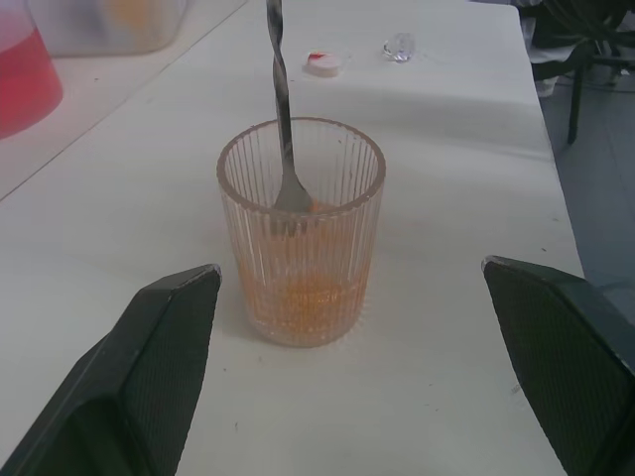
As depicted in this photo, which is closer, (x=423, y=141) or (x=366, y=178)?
(x=366, y=178)

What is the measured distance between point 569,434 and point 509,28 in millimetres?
584

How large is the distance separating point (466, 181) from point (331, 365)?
18.2 centimetres

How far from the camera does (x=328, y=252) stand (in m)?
0.160

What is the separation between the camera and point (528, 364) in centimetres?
8.1

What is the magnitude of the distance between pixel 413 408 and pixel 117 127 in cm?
34.2

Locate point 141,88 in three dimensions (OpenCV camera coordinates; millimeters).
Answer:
(-184, -155, 407)

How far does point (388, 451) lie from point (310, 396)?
4.2cm

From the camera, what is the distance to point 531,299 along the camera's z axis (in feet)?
0.264

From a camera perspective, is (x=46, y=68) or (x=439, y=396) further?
(x=46, y=68)

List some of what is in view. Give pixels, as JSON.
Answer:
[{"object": "glass", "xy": [301, 232]}]

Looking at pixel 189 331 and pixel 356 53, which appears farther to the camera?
pixel 356 53

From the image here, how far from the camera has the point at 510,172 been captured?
1.004 feet

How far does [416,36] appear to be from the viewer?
496 mm

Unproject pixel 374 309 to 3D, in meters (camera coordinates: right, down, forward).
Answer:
(0.032, 0.041, 0.219)

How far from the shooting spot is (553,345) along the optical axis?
0.073 metres

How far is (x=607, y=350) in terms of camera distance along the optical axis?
60mm

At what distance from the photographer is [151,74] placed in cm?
42.9
